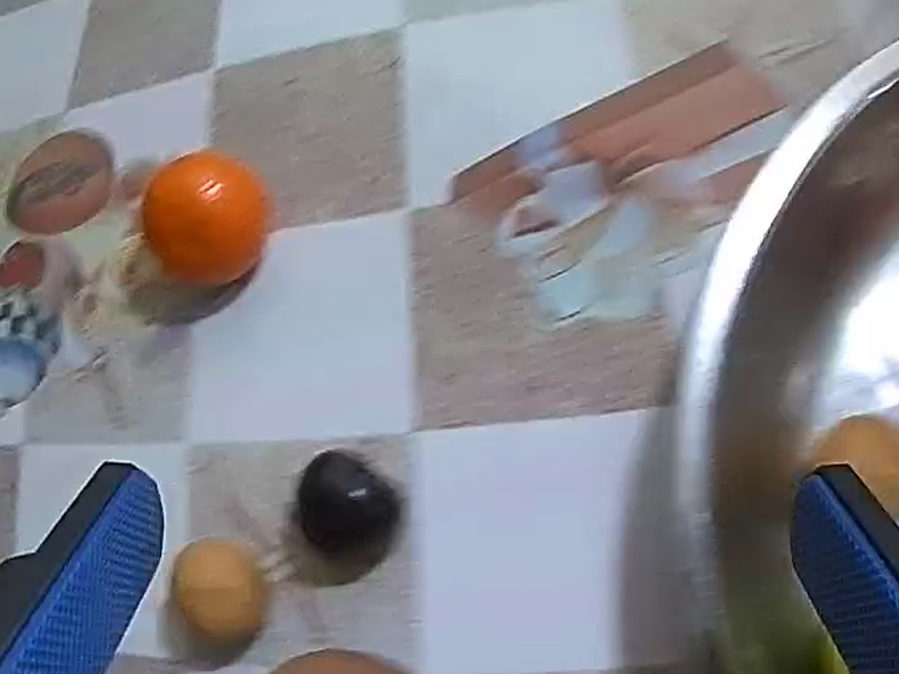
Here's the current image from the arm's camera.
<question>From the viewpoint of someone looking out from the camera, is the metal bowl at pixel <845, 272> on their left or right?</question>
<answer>right</answer>
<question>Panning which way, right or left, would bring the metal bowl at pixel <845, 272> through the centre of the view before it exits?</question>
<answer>right</answer>
